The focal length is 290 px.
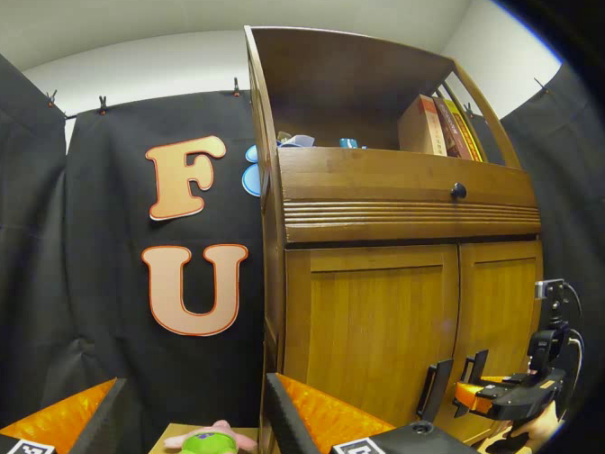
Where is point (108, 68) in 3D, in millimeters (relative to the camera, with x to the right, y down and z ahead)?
(-1088, -1228, 1280)

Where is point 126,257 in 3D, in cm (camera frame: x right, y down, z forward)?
(-55.4, 10.7, 78.4)

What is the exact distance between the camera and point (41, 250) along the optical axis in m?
0.57

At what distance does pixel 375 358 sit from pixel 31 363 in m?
0.80

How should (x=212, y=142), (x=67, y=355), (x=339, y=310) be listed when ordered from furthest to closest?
(x=212, y=142) > (x=67, y=355) > (x=339, y=310)

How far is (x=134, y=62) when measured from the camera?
1.31 metres

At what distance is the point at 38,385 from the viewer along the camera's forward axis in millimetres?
395

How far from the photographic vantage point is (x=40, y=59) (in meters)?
1.29

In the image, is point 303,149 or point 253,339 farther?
point 253,339

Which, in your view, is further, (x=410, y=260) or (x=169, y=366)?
(x=169, y=366)

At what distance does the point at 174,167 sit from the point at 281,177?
0.65 metres

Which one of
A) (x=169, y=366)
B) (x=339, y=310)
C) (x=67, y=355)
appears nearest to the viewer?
(x=339, y=310)

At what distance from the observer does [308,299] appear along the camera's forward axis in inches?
14.82

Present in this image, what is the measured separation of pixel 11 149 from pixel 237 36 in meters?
1.73

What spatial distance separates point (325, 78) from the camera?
75.6cm

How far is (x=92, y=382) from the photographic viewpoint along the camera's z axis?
58.3cm

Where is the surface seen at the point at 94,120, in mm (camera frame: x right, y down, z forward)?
(-784, -531, 873)

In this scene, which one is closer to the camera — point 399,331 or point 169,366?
point 399,331

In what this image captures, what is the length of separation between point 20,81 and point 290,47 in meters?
0.86

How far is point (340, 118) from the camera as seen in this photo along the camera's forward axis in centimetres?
87.4

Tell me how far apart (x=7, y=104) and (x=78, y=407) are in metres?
0.97

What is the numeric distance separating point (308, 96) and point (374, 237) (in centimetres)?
63.2

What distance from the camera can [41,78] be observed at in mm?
1232
